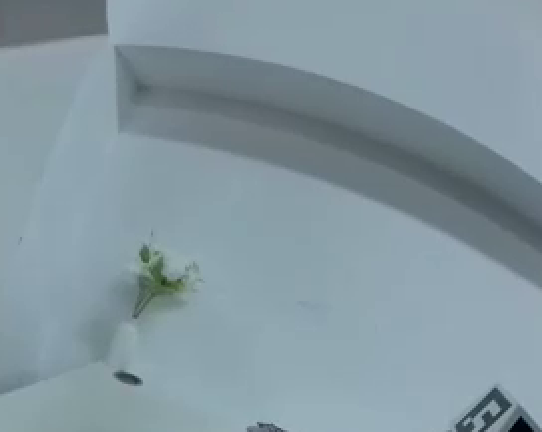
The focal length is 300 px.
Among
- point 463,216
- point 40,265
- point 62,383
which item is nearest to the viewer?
point 62,383

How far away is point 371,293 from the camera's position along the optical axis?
0.68m

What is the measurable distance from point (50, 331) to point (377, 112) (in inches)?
36.62

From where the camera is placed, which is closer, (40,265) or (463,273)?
(40,265)

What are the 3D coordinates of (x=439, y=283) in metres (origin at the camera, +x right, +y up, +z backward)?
(0.406, -0.136, -0.699)

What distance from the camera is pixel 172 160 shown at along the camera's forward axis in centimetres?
75.0

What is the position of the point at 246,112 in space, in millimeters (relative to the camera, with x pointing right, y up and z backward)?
(-57, 264, -804)

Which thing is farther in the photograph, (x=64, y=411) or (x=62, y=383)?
(x=62, y=383)

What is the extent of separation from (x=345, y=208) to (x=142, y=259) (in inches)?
18.44

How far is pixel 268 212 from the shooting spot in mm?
719

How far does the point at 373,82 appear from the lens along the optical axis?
663mm

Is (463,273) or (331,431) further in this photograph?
(463,273)

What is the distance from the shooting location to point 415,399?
0.61 metres

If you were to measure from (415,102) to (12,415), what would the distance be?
88.2cm

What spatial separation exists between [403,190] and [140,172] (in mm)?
638

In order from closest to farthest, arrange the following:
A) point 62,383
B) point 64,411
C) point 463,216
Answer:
1. point 64,411
2. point 62,383
3. point 463,216

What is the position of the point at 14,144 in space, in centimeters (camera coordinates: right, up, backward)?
(-54.4, 20.8, -55.5)

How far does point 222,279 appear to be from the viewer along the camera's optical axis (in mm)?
661

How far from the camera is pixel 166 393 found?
510mm

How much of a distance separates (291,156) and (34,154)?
574 mm

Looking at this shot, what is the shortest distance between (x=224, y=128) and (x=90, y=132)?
320mm

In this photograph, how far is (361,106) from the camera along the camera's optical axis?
70.7 centimetres

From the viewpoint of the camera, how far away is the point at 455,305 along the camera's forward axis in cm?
68.7
